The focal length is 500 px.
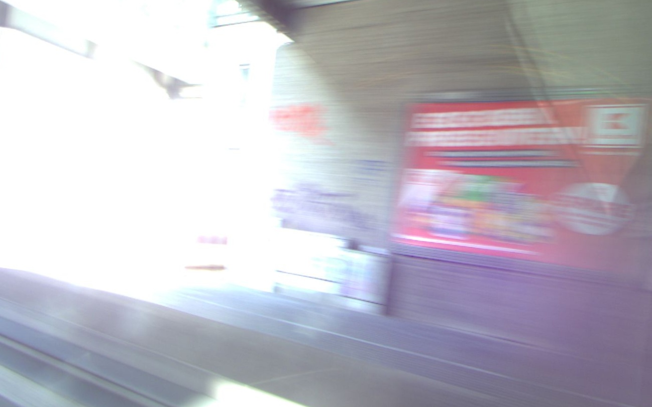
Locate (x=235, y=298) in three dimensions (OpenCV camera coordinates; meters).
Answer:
(-1.60, 1.63, 8.81)

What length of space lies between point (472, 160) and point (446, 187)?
2.07 ft

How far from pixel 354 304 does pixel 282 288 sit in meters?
1.69

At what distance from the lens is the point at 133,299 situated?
7516 millimetres

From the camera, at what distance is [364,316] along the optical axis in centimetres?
838

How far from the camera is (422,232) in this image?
348 inches

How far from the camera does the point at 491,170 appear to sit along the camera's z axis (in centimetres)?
827

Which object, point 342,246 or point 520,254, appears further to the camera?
point 342,246

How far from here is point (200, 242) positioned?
11154mm

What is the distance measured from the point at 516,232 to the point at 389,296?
8.25ft

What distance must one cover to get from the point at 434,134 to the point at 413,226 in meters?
1.63

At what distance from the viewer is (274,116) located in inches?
440

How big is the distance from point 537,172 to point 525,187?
0.28m

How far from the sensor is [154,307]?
280 inches

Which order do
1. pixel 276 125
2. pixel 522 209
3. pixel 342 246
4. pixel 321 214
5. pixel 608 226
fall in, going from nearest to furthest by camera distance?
1. pixel 608 226
2. pixel 522 209
3. pixel 342 246
4. pixel 321 214
5. pixel 276 125

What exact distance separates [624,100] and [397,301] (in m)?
7.30

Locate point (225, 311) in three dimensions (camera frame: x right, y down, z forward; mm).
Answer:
(-1514, 1568, 7438)

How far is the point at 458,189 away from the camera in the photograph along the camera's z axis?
28.0ft

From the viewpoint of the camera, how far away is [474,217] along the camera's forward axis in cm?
834

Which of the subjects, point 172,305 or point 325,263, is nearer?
point 172,305

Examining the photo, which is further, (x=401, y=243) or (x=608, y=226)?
(x=401, y=243)

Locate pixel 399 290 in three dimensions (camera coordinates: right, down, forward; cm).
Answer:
(134, 153, 893)

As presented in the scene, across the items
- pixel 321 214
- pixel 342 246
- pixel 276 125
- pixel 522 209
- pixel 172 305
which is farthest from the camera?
pixel 276 125
